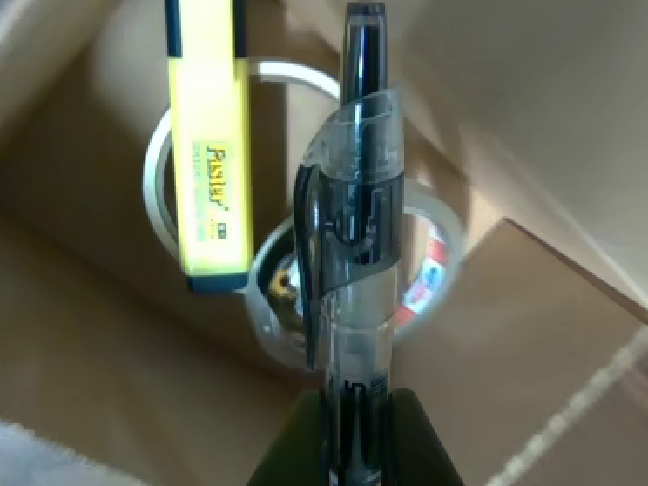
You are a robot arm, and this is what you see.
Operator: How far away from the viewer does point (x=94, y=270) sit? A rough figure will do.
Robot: approx. 0.23 meters
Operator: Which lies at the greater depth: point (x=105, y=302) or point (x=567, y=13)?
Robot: point (x=105, y=302)
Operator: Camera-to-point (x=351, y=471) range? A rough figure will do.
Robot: approx. 0.09 meters
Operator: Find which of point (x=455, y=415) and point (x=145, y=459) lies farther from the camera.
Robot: point (x=455, y=415)
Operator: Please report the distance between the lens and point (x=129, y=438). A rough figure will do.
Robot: approx. 0.16 meters
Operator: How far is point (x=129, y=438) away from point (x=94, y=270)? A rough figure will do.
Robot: approx. 0.09 meters
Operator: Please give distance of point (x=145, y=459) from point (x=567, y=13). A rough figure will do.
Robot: approx. 0.16 meters
